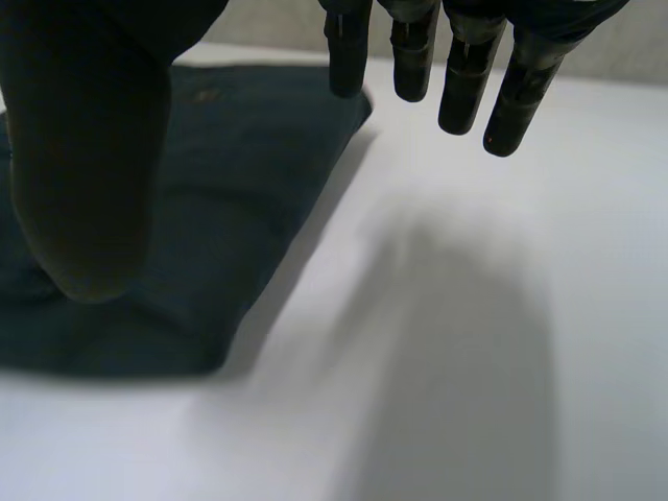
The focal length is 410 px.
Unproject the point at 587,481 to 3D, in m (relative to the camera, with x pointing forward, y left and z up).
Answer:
(0.131, -0.083, -0.075)

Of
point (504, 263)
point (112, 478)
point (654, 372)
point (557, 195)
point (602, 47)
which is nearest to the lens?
point (112, 478)

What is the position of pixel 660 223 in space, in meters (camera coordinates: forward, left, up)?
(0.244, -0.198, 0.014)

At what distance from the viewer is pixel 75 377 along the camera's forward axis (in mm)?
156

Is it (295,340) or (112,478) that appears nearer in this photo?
(112,478)

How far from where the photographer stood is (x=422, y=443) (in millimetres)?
138

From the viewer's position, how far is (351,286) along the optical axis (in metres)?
0.20

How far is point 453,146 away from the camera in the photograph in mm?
334

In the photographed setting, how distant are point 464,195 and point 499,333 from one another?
0.395 feet

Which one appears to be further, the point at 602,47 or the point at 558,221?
the point at 602,47

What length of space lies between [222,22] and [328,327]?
2.350 feet

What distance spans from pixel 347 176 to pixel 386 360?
6.17 inches

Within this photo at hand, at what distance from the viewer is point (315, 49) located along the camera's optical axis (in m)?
0.68

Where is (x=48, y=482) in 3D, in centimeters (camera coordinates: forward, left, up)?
(12.8, 8.9, -7.4)

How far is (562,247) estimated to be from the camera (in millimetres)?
225

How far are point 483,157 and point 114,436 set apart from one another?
29.7cm

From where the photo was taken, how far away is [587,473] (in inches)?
5.23

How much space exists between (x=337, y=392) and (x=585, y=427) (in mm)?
88

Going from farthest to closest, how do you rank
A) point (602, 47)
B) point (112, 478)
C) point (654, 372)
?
point (602, 47) > point (654, 372) > point (112, 478)

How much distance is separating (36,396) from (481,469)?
161mm

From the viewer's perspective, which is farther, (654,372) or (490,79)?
(490,79)

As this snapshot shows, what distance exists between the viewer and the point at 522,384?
15.6 cm

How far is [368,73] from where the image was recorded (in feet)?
1.76
